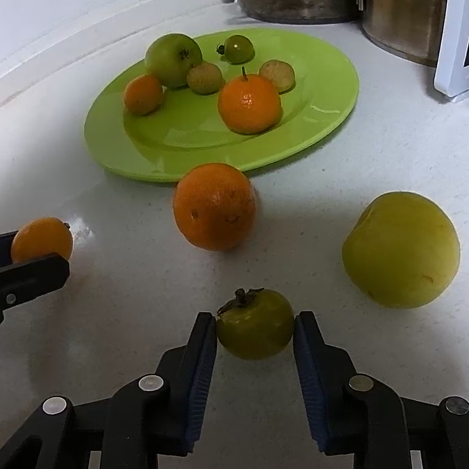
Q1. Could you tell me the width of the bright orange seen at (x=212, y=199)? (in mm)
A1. 40

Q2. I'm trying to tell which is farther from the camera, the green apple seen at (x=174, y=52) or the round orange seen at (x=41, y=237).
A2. green apple

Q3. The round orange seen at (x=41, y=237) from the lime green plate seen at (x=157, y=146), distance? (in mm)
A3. 107

